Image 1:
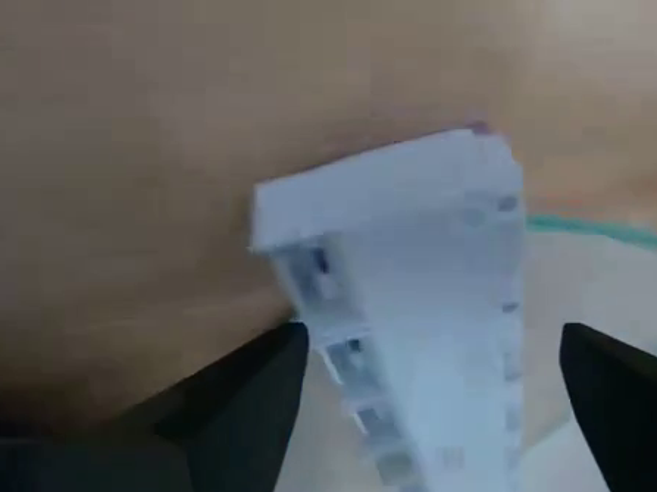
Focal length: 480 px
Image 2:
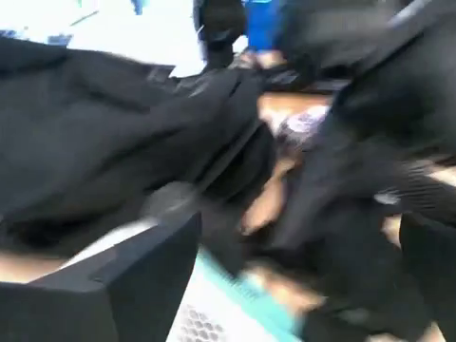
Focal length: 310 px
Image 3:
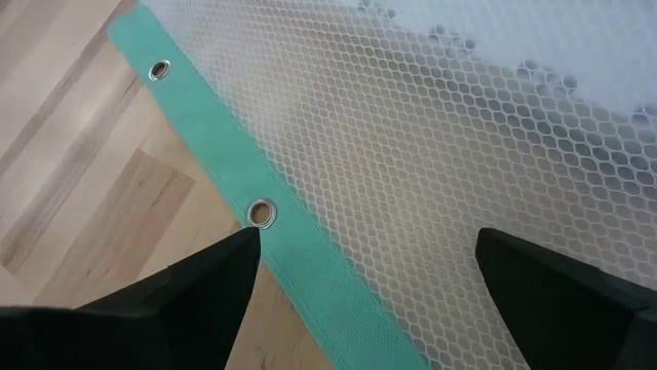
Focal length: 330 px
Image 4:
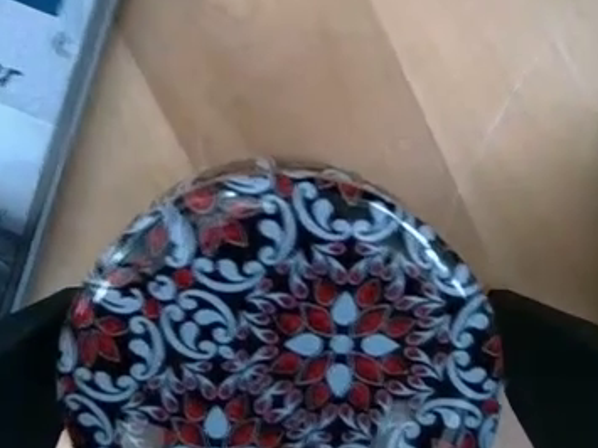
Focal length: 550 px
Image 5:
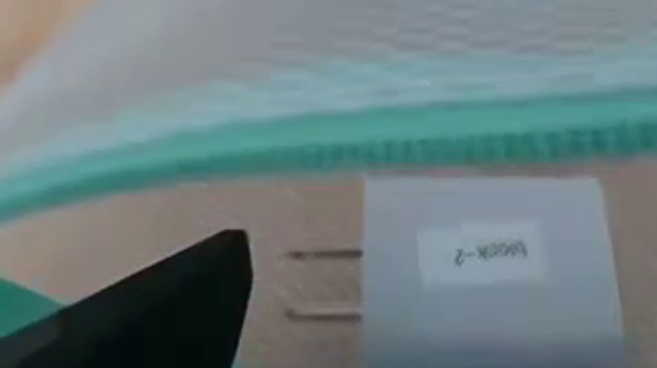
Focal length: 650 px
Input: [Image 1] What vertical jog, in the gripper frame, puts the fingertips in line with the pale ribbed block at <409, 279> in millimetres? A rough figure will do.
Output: up 15 millimeters
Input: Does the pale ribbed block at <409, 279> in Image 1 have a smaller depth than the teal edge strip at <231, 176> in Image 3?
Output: yes
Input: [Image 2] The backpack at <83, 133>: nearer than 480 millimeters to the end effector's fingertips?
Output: yes
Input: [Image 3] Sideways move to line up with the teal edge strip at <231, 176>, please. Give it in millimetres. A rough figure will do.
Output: left 59 millimeters
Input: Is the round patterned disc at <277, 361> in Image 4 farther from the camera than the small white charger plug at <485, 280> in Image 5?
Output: no
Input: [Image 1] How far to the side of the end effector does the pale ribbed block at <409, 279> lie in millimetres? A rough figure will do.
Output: left 6 millimeters
